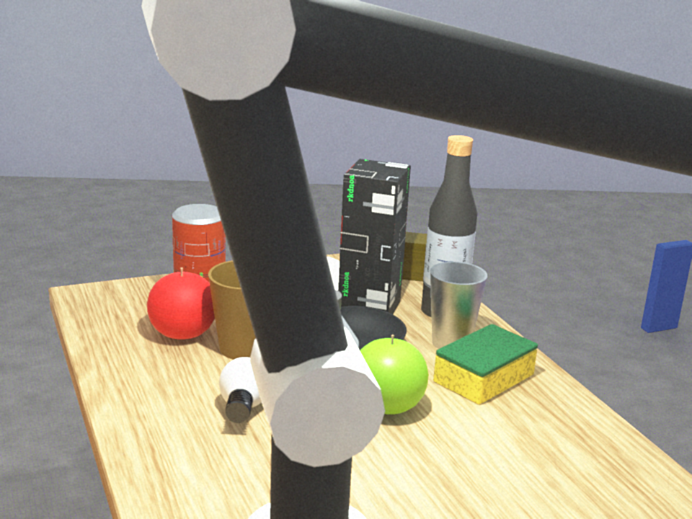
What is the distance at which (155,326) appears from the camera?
3.637ft

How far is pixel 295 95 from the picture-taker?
3.51 metres

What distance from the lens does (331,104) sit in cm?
353.1

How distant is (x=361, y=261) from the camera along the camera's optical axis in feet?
3.83

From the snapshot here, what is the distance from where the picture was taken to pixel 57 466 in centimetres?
191.9

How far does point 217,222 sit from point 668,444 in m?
1.36

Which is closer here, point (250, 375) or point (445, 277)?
point (250, 375)

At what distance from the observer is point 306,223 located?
2.069 ft

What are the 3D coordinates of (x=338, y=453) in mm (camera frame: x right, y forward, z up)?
(-5, 684, -140)

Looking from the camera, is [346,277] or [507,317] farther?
[507,317]

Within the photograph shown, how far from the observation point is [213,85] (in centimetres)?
55.7

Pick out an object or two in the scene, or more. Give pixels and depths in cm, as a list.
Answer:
- bottle [451, 215]: 115.5 cm
- bulb [238, 390]: 95.5 cm

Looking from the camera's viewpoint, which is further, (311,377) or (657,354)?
(657,354)

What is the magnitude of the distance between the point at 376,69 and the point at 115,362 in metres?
0.60

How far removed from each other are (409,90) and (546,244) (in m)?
2.64

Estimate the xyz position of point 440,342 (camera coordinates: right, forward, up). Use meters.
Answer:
(0.113, 1.130, -0.099)

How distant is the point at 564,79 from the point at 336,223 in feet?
8.62

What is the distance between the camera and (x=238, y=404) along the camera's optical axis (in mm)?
934
